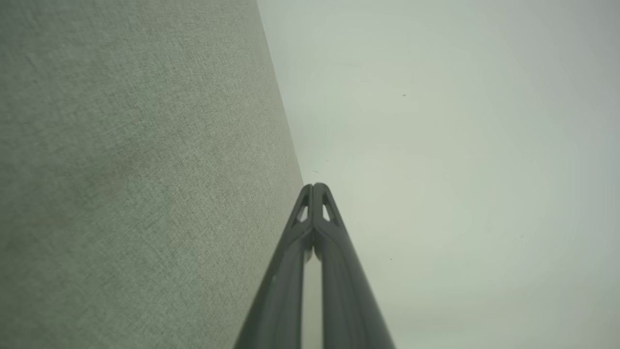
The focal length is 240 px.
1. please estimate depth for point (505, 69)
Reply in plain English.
Point (505, 69) appears at a camera distance of 0.420 m.
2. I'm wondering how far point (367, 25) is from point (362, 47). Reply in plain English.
Measured in 3D, the distance from point (362, 47) to point (367, 25) is 0.037 m.
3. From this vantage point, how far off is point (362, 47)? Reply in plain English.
From where the picture was taken, point (362, 47) is about 0.431 m away.
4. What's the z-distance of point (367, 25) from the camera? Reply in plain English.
Point (367, 25) has a depth from the camera of 0.416 m.
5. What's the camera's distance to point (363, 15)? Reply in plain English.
Seen from the camera, point (363, 15) lies at a depth of 0.411 m.
